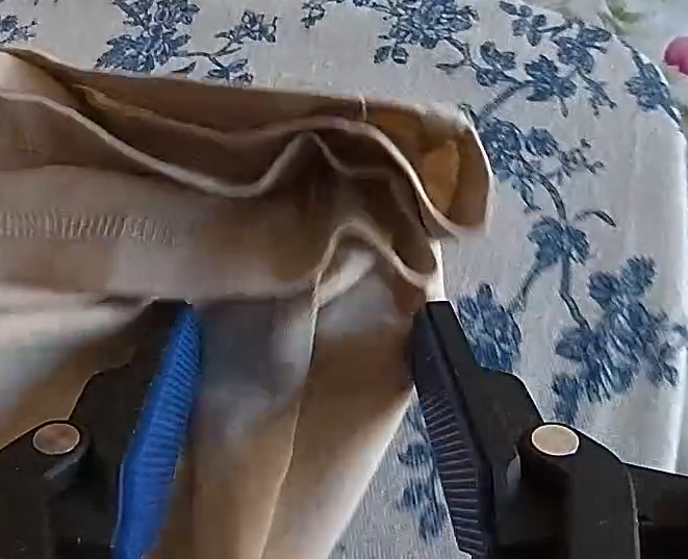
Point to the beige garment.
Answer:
(60, 176)

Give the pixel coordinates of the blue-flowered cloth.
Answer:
[560, 113]

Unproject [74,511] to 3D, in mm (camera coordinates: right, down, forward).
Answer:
(-34, 32, 76)

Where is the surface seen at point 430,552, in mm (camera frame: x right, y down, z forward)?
(24, 75, 164)

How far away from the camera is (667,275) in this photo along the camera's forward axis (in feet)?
0.651

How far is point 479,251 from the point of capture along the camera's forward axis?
8.11 inches

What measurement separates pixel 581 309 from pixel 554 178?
0.050m

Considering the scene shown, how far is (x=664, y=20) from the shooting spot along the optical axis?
2.142 ft

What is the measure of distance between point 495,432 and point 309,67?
192 mm

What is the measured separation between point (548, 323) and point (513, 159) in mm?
63

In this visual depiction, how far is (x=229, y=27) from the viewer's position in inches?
10.23

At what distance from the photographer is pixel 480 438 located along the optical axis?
9.1 centimetres

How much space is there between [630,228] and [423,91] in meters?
0.094

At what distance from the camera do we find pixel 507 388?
0.101 meters

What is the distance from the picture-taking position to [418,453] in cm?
17.7

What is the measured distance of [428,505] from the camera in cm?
17.0

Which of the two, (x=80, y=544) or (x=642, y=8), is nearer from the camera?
(x=80, y=544)
